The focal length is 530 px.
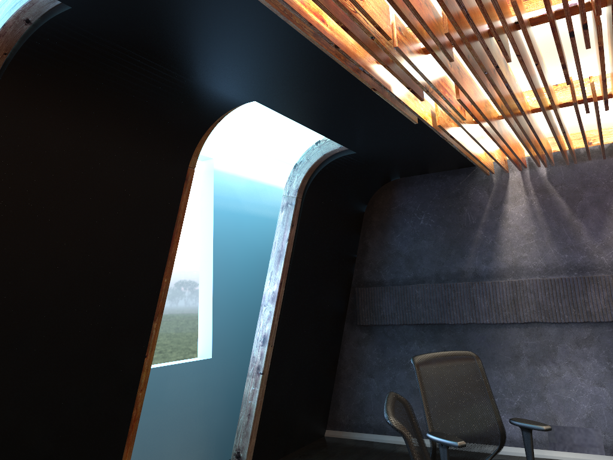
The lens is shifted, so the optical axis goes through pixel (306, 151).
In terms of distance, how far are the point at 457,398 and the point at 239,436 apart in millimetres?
2690

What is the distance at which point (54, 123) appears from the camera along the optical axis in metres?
3.11

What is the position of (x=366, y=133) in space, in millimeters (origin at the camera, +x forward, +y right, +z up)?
(4748, 539, 157)

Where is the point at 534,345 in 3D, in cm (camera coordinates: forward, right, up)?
(552, 240, -205)

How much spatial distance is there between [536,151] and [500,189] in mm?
1041

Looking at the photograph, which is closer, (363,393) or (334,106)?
(334,106)

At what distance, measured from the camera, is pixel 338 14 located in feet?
8.46

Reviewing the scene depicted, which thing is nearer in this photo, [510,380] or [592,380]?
[592,380]

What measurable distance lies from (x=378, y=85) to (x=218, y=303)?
140 inches

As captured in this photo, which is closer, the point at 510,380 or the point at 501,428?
the point at 501,428

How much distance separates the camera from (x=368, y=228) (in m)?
6.77

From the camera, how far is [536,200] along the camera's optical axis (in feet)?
19.1

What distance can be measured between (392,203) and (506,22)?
4237mm

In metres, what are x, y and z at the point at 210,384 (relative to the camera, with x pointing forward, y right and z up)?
(5.58, -1.02, -2.48)

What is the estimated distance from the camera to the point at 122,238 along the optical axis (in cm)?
360

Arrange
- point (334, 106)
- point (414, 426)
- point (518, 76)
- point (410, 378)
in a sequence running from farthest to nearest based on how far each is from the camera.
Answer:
point (410, 378) > point (518, 76) > point (334, 106) > point (414, 426)

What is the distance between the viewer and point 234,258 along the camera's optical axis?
248 inches

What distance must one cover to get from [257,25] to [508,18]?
1327 mm

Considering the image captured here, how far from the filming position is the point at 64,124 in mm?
3163

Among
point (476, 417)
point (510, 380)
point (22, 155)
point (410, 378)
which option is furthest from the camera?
point (410, 378)

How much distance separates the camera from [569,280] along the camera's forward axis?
5.47 meters

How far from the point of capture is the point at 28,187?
301cm

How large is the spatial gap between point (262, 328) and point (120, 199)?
244cm
